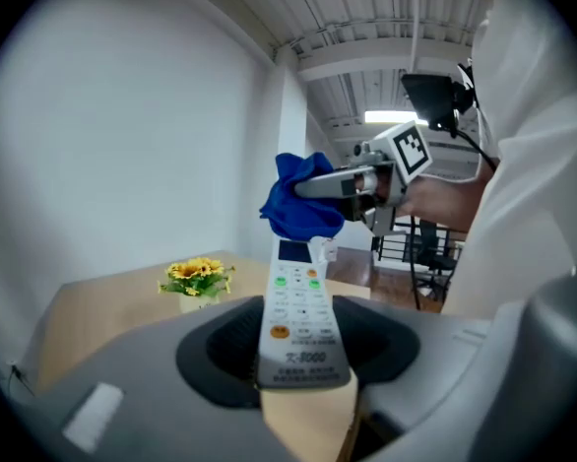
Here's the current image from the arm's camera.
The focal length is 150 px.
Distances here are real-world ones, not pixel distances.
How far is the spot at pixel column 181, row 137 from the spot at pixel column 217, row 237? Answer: ~703mm
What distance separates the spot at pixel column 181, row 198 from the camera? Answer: ~754mm
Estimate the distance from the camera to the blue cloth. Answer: ~193mm
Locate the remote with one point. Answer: column 300, row 309
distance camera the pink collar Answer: I'd need a view that shows the pink collar, and this one doesn't.
